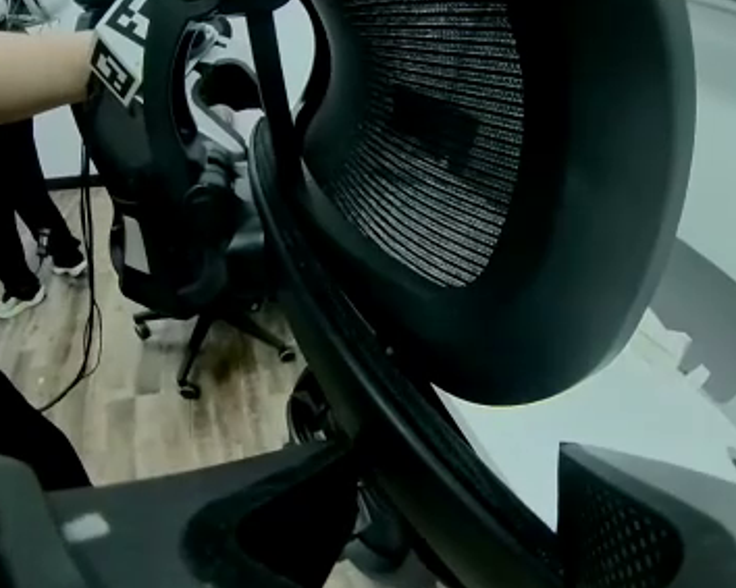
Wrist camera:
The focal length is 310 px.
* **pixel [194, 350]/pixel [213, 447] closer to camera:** pixel [213, 447]
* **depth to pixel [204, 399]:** 113.1 cm
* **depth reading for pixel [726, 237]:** 51.4 cm
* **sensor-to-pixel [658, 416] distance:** 39.9 cm
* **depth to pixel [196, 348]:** 117.0 cm
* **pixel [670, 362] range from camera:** 47.6 cm
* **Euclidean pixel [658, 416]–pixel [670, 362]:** 17.1 cm
